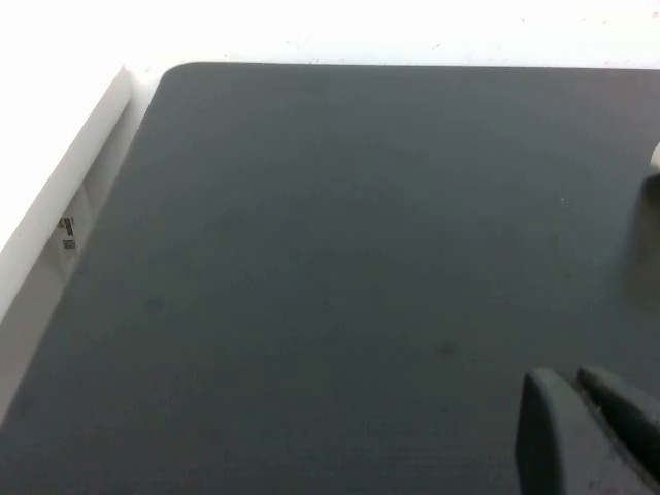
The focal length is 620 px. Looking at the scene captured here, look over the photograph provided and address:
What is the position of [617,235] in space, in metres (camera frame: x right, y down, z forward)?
(0.176, -0.012, 0.379)

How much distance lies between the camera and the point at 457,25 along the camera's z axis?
0.57 metres

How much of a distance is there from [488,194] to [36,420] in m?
0.29

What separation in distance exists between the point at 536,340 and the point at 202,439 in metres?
0.17

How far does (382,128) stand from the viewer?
47.9cm

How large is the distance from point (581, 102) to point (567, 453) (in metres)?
0.49

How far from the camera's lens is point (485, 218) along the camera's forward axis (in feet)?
1.29

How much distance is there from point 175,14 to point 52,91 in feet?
0.42

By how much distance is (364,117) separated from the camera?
1.612ft

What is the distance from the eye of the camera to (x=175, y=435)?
0.895ft

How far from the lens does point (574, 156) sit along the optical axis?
1.475 ft

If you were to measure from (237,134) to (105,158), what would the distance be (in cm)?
17.5

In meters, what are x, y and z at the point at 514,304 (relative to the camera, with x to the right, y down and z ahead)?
(0.101, 0.026, 0.335)

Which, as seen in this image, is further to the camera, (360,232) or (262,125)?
(262,125)

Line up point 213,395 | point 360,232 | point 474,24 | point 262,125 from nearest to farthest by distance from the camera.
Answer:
point 213,395, point 360,232, point 262,125, point 474,24

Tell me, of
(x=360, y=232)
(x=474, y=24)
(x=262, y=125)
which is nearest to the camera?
(x=360, y=232)

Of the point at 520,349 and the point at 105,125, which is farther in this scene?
the point at 105,125

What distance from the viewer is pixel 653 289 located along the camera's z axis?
343 mm

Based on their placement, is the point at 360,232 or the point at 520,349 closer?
the point at 520,349

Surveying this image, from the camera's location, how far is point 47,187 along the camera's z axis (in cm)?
42.4

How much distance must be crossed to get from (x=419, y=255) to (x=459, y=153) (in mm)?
121

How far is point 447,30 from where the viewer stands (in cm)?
57.0

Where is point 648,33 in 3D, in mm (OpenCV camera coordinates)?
(295, -204, 574)
